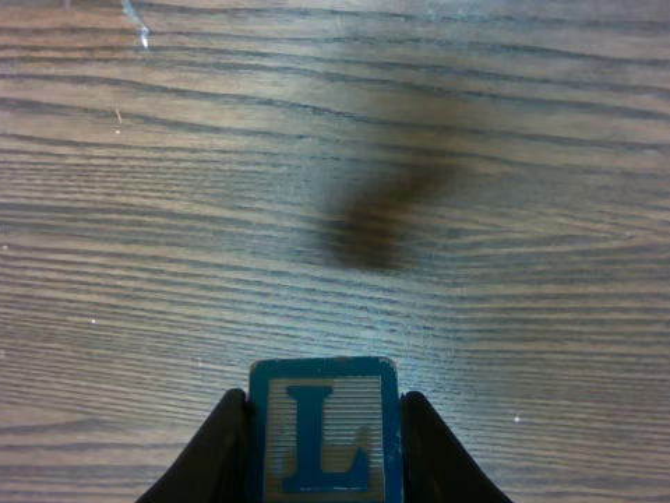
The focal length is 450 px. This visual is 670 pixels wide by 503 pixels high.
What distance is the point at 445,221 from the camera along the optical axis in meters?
0.138

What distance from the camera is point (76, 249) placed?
0.523 ft

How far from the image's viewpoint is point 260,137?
5.39 inches

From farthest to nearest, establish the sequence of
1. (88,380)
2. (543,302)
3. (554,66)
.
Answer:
(88,380) → (543,302) → (554,66)

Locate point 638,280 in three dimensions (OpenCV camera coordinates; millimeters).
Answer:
(93, 9, 136)

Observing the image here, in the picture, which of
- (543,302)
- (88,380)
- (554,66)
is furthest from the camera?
(88,380)

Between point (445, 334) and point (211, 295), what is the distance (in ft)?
0.267

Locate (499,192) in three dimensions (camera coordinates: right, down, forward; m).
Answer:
(0.048, -0.018, 0.133)

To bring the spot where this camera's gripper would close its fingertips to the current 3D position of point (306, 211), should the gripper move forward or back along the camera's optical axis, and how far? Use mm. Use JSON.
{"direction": "forward", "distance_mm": 48}

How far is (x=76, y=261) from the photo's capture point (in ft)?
0.529

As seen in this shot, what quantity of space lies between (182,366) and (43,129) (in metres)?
0.094

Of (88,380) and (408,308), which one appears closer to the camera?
(408,308)

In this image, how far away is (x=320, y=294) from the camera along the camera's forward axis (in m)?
0.152

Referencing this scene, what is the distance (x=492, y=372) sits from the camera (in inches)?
6.06

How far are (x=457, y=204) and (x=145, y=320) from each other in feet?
0.383

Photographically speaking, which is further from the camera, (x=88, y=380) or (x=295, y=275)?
(x=88, y=380)

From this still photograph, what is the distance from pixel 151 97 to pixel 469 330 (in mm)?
125

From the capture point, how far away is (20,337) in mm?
177

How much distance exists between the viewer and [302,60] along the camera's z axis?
0.419 ft

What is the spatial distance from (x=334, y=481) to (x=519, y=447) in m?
0.109

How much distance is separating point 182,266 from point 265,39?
78 mm

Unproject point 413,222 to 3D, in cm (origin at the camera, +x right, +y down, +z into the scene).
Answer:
(2.4, -0.9, 14.0)

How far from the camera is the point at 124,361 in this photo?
17.4 cm

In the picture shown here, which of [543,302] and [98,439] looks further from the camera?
[98,439]

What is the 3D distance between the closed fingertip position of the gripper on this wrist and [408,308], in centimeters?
6.2

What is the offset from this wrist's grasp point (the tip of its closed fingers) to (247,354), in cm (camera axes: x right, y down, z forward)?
(-3.3, 0.3, 7.0)

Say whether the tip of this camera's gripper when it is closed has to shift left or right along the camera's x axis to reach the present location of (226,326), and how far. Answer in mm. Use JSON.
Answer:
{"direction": "left", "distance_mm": 39}
